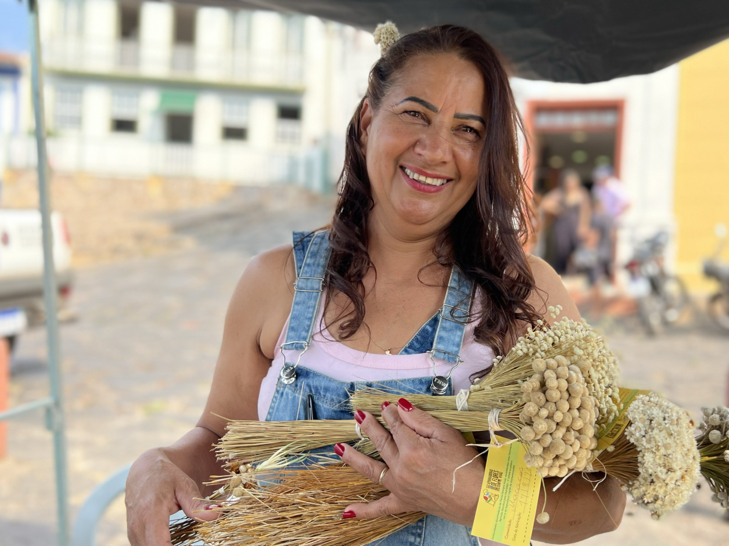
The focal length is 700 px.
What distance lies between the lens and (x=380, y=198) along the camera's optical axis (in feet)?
5.35

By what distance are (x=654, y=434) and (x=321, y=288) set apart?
0.83 metres

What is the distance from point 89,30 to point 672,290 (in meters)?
21.7

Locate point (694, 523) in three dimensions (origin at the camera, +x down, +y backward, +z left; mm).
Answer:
(1381, -3732, -1819)

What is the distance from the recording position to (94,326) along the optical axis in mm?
9101

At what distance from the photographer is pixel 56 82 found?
2387cm

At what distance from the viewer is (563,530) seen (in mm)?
1341

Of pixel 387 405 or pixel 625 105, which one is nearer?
pixel 387 405

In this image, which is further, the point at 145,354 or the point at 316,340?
the point at 145,354

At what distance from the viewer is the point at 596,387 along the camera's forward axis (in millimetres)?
1146

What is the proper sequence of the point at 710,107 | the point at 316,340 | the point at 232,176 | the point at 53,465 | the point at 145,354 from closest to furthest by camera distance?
the point at 316,340, the point at 53,465, the point at 145,354, the point at 710,107, the point at 232,176

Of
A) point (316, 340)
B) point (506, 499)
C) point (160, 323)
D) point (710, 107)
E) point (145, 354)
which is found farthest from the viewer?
point (710, 107)

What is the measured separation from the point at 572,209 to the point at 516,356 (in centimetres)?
898

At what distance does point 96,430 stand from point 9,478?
865 mm

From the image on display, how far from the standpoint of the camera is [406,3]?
1958 mm

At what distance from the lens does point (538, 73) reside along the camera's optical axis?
2220 millimetres

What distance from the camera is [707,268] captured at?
8.38m

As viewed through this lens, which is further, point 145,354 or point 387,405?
point 145,354

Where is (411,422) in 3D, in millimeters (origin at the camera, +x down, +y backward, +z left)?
(281, -1305, -89)

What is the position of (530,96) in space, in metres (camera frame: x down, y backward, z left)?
(-3.21, -12.50, -3.01)

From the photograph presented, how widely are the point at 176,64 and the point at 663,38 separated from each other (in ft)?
77.9

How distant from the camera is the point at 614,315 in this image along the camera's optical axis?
9.60 meters

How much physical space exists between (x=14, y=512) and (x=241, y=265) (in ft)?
29.4
